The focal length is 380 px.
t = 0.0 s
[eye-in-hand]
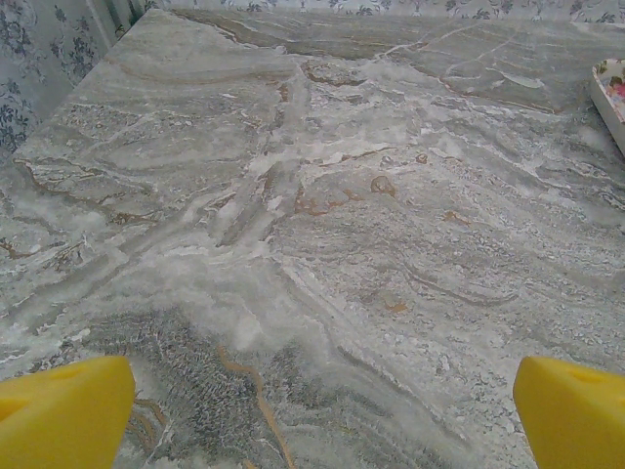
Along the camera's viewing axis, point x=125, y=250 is 7.6 in out.
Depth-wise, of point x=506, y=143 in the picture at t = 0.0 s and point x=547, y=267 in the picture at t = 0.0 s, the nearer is point x=547, y=267 in the picture at t = 0.0 s.
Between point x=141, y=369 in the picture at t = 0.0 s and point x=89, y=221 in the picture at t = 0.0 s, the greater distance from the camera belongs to point x=89, y=221 in the picture at t = 0.0 s.
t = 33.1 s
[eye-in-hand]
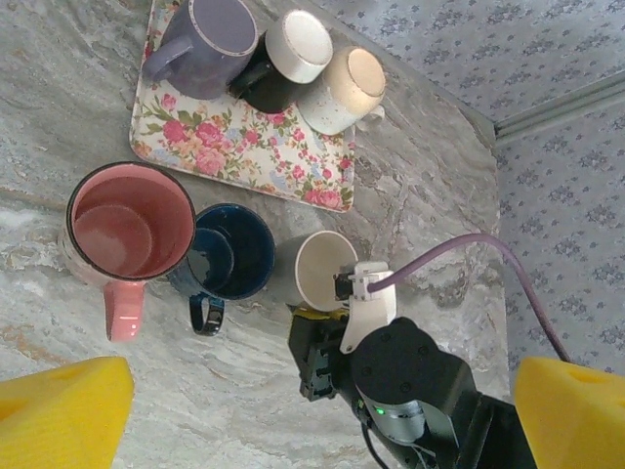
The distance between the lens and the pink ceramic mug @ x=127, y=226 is 14.5 in.
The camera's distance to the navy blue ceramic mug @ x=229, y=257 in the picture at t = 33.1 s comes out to 17.0 in.
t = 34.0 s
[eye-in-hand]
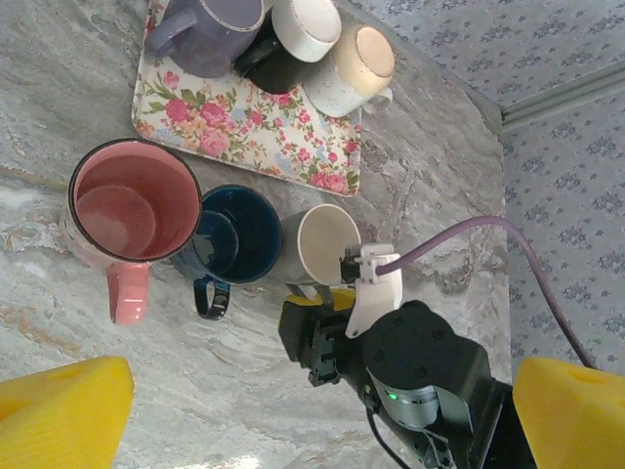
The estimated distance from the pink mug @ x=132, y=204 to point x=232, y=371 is 7.9 in.
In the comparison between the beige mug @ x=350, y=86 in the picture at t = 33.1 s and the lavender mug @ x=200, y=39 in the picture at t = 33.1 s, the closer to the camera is the lavender mug.
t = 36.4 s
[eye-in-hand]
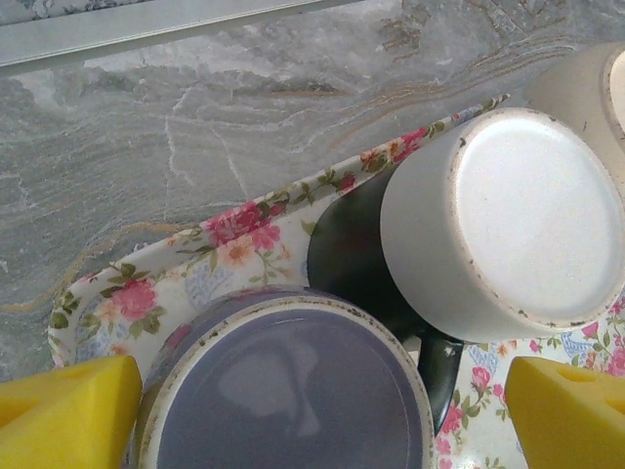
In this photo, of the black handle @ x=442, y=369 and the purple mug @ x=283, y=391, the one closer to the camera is the purple mug.
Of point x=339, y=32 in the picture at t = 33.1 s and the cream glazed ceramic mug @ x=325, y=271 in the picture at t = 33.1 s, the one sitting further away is point x=339, y=32 in the picture at t = 33.1 s.
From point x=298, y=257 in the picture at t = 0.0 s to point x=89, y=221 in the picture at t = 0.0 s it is 4.6 in.
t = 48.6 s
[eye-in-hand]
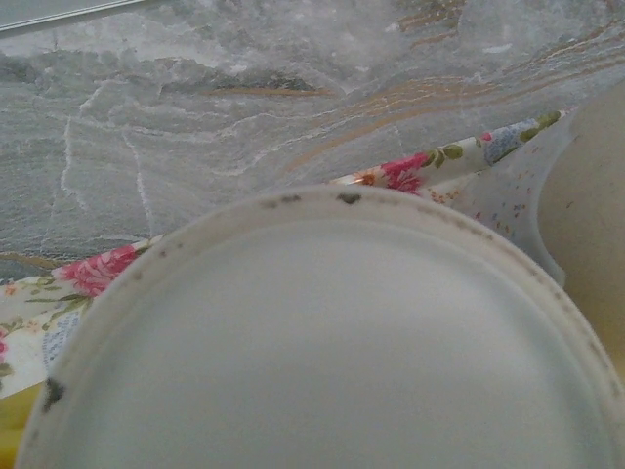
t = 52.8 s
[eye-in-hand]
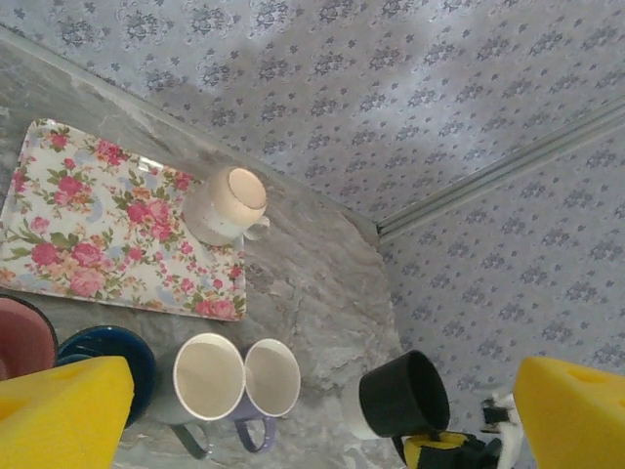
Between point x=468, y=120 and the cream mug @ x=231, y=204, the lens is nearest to the cream mug @ x=231, y=204.
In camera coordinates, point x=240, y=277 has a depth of 22.5 in.
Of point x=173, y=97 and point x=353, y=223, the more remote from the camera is point x=353, y=223.
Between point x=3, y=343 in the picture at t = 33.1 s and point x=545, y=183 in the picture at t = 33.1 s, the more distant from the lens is point x=545, y=183 in the picture at t = 33.1 s.
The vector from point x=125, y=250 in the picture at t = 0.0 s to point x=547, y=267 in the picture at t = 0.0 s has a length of 8.2 in.
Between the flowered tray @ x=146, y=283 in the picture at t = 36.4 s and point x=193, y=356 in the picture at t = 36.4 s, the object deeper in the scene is the flowered tray @ x=146, y=283 in the picture at t = 36.4 s.
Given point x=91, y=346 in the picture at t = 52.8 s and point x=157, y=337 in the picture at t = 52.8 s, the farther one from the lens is point x=157, y=337 in the picture at t = 52.8 s.
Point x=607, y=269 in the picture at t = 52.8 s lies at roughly 27.2 in from the camera.
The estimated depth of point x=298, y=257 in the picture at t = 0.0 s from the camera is 7.4 in.
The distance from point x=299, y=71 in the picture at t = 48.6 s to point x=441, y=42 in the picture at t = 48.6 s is 2.6 in.
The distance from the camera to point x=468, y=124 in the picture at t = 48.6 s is 6.4 in.
